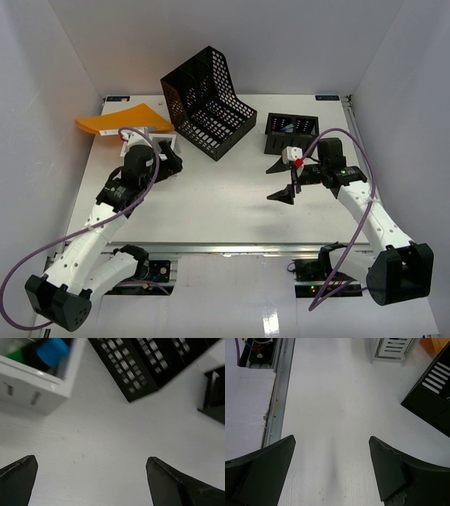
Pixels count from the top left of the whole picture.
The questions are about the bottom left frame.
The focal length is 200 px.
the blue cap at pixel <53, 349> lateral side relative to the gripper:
left
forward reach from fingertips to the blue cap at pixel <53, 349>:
15.0cm
